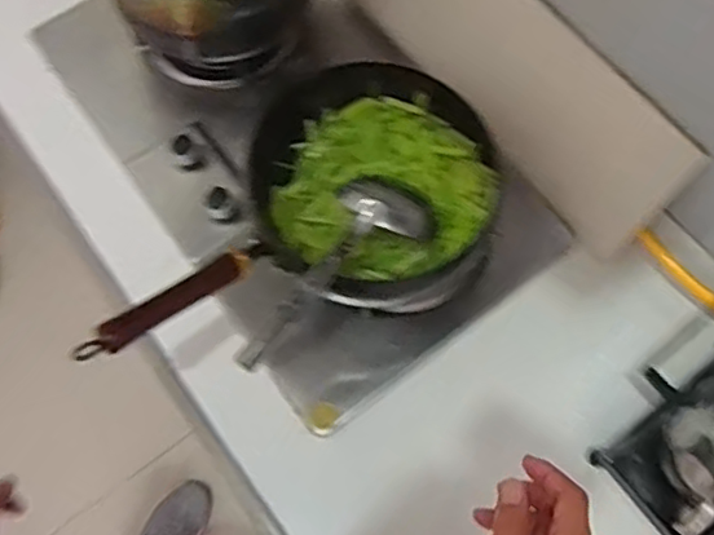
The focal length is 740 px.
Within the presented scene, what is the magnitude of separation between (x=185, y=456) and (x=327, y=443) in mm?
764

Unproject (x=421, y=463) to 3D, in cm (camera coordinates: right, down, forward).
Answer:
(7.3, 22.2, 85.1)

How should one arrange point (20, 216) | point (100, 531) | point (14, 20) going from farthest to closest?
point (20, 216), point (100, 531), point (14, 20)

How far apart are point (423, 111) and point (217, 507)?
3.098 feet

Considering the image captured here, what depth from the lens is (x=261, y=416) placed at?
84.4 centimetres

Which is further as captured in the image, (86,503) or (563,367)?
(86,503)

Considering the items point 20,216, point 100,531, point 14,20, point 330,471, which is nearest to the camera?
point 330,471

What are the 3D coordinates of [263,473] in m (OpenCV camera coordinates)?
(-0.102, 0.226, 0.821)

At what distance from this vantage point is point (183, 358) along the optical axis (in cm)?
86.0

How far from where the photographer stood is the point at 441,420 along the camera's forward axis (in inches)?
33.48

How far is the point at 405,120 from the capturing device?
848 millimetres

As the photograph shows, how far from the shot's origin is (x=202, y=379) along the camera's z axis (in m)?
0.855

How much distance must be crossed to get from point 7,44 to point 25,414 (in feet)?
2.686

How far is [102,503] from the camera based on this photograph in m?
1.481

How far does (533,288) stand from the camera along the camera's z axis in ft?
2.886

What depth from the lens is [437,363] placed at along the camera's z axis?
2.775ft

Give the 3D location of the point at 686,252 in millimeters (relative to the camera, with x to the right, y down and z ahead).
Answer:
(350, -16, 790)

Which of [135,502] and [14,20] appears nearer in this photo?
[14,20]

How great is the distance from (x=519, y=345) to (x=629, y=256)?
0.539 ft

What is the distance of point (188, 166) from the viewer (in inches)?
36.79

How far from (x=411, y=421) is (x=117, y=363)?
2.909ft

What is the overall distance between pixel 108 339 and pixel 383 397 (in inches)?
12.88

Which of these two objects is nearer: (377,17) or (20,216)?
(377,17)
